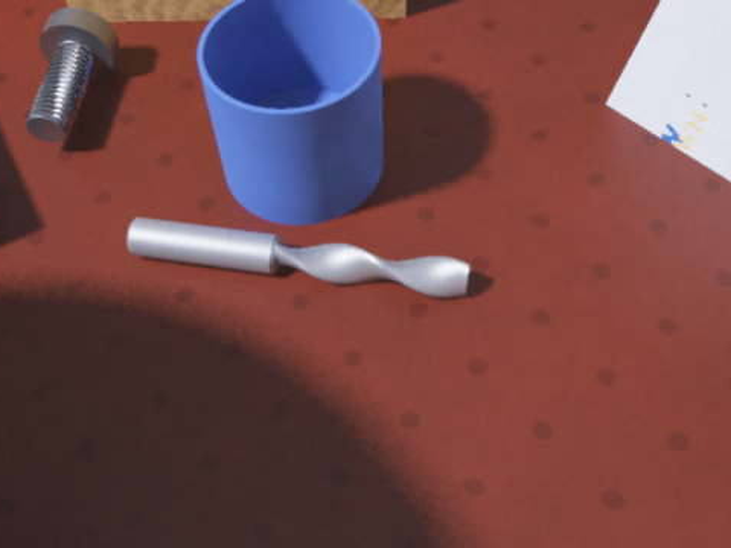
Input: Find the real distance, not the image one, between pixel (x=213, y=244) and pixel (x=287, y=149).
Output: 3.3cm.
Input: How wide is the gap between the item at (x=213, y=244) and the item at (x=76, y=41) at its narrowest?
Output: 3.9cm.
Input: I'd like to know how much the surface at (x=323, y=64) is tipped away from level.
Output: 90 degrees.
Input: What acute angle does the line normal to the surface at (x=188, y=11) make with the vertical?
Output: 90 degrees.
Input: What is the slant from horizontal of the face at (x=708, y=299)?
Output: 0 degrees.
